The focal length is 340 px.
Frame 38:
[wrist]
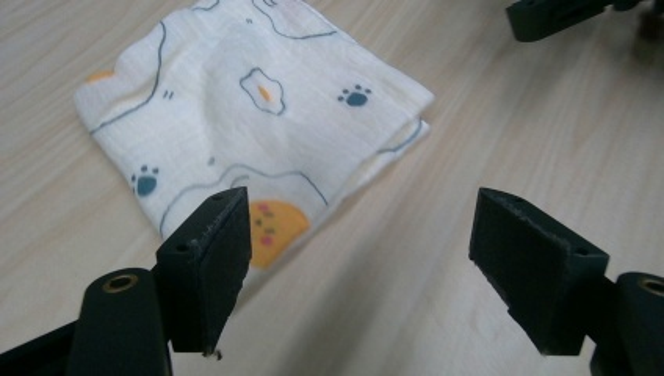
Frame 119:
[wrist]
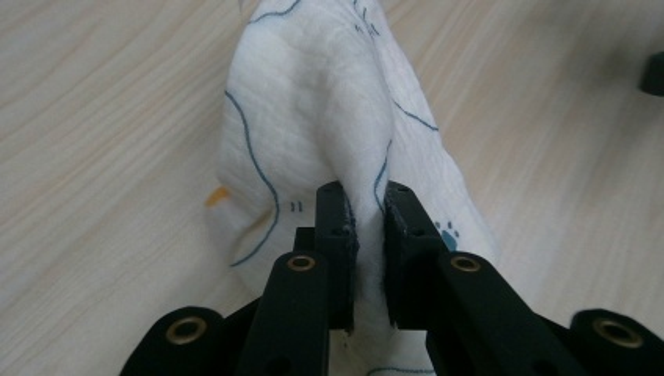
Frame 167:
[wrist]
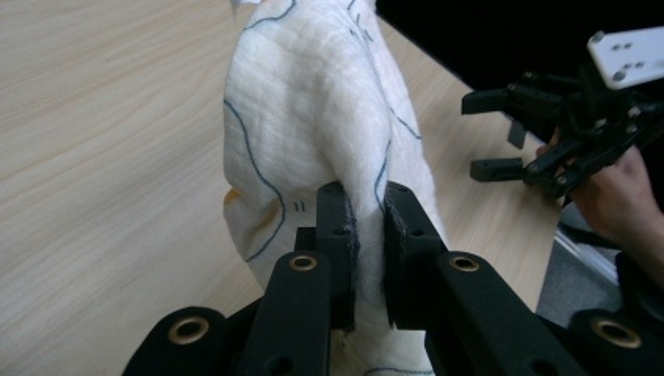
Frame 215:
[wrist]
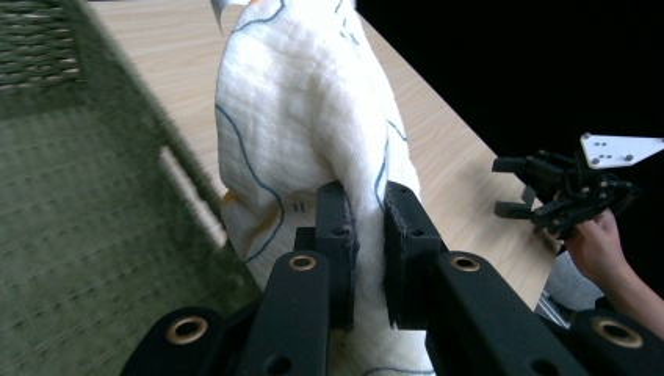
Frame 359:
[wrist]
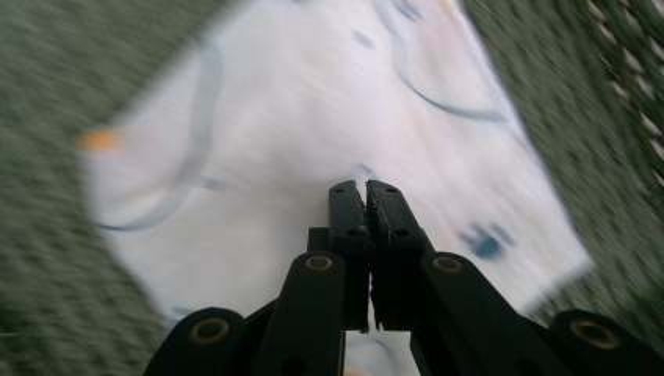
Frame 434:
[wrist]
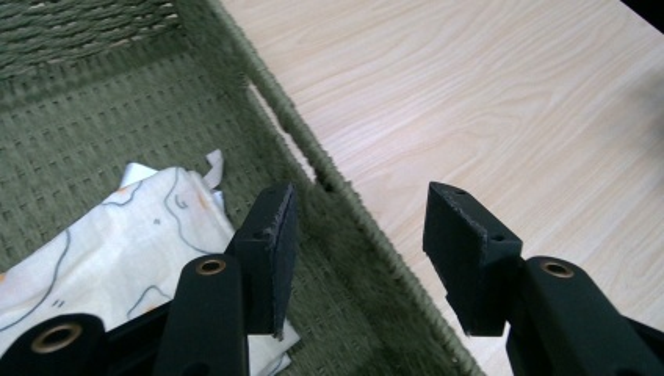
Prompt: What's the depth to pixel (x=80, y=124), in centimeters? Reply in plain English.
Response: The camera is 26.4cm from pixel (x=80, y=124).

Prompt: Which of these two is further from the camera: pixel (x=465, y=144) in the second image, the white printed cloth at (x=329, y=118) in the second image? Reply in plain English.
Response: Pixel (x=465, y=144) in the second image is further.

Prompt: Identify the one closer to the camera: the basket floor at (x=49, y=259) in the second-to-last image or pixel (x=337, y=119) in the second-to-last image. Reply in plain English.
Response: Pretty sure it's pixel (x=337, y=119) in the second-to-last image.

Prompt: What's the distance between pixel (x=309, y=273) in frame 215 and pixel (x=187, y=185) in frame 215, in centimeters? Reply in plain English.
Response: Around 21.2cm, point to point.

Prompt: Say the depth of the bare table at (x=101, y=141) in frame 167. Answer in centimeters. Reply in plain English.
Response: Looks like 24.5cm.

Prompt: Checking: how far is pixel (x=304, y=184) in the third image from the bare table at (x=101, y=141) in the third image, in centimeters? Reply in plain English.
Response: They're about 20.4cm apart.

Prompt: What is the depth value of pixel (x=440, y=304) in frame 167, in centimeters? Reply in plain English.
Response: The camera is 6.9cm from pixel (x=440, y=304) in frame 167.

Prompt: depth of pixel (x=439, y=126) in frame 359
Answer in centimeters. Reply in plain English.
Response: Somewhere near 11.2cm.

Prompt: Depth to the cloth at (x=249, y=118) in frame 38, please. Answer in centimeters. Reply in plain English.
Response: It's about 17.7cm away.

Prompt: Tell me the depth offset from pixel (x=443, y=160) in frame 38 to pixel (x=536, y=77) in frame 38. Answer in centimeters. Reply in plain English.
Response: by 3.0cm

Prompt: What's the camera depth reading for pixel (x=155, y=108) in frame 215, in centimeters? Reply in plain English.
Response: That's 20.0cm.

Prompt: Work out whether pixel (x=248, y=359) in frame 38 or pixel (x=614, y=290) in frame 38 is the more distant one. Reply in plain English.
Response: Pixel (x=248, y=359) in frame 38 is farther.

